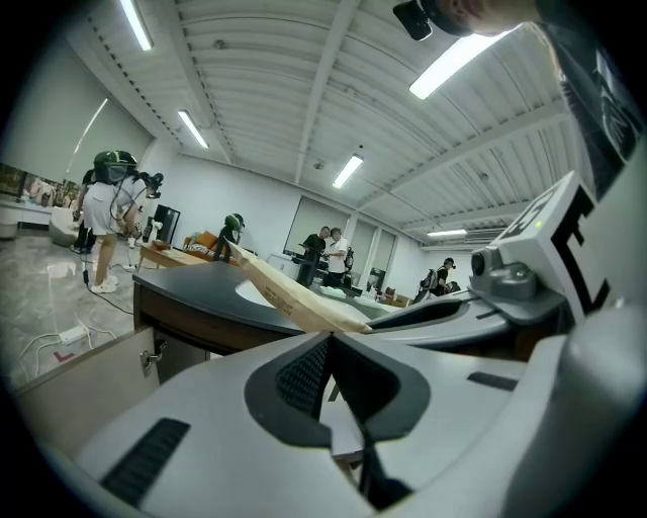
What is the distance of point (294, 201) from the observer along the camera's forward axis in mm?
4001

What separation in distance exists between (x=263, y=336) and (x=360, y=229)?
15.095 ft

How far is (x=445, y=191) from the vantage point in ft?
7.806

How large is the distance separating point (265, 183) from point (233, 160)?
1.086 meters

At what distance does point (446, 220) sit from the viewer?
3133mm

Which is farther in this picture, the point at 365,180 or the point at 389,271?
the point at 389,271

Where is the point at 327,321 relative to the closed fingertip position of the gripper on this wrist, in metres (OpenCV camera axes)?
(-0.007, -0.005, 0.004)

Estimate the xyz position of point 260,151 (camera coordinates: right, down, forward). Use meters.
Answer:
(-1.474, -2.441, 2.883)

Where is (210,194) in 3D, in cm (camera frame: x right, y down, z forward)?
(-298.8, -167.5, 326.1)

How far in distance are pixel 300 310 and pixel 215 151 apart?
4.897 meters

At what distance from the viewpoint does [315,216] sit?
4224 millimetres

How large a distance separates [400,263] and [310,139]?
4.295 metres

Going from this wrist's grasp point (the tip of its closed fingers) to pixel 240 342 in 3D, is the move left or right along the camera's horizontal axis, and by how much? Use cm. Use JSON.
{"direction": "left", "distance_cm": 15.9}

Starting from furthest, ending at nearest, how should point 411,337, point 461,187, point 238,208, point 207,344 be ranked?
point 238,208
point 461,187
point 207,344
point 411,337

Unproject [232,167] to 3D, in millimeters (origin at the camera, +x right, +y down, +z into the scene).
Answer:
(-2521, -2473, 3383)

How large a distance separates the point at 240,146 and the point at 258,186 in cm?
112.7

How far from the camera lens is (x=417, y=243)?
4.808 meters

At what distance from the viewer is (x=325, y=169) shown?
122.10 inches

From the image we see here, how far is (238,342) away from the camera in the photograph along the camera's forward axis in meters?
0.229

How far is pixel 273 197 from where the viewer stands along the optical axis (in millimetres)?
3806

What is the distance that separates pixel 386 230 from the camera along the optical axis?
4691 mm

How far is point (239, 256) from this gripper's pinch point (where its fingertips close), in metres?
0.113

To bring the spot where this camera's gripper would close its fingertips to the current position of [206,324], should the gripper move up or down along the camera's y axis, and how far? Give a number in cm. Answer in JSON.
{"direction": "down", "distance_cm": 5.9}

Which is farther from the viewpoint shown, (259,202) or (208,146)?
(259,202)

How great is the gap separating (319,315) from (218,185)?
468.7 centimetres

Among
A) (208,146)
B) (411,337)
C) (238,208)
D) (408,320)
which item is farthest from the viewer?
(238,208)
